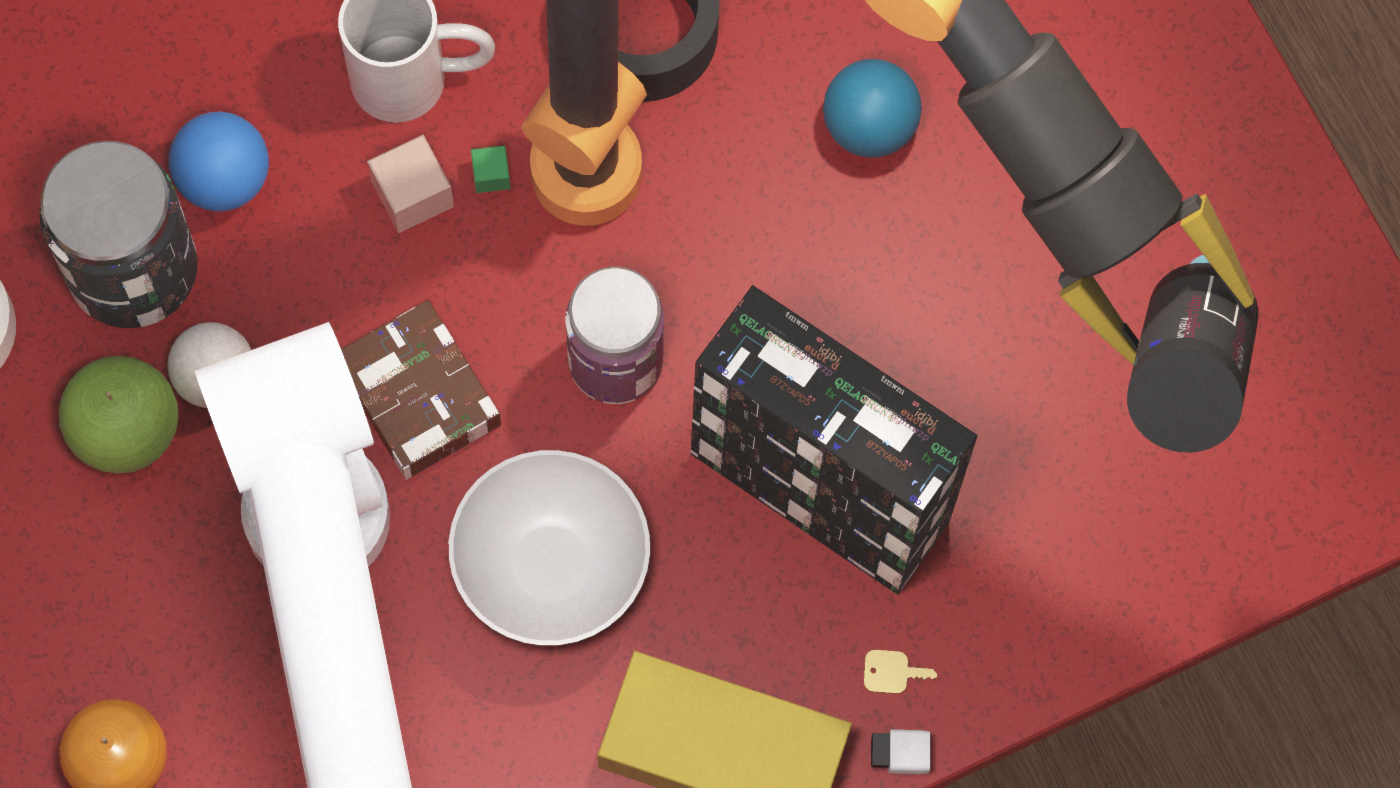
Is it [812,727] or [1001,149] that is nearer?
[1001,149]

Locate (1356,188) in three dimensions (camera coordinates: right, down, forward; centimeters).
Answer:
(44.9, -14.0, 240.3)

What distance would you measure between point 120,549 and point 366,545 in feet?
0.55

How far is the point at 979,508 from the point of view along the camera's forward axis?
233.1 centimetres

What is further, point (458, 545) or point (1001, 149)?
point (458, 545)

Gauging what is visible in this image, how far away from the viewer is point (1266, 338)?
237.0 centimetres

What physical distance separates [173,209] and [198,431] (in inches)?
6.42

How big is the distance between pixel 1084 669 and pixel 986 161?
359 millimetres

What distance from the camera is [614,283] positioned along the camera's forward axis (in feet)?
7.40

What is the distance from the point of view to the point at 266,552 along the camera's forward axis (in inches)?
76.08

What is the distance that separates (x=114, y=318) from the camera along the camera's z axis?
2.33 m

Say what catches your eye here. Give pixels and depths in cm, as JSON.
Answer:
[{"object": "key", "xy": [891, 672], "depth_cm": 229.4}, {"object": "bottle", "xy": [1191, 361], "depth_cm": 193.7}]

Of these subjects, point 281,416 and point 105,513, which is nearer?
point 281,416

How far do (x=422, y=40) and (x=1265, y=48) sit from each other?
582 mm

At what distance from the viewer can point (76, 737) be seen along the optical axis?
2218mm

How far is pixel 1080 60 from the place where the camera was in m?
2.43

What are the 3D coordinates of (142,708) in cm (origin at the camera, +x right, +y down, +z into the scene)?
(-35.5, 20.0, 224.1)

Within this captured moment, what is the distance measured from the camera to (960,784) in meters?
3.15
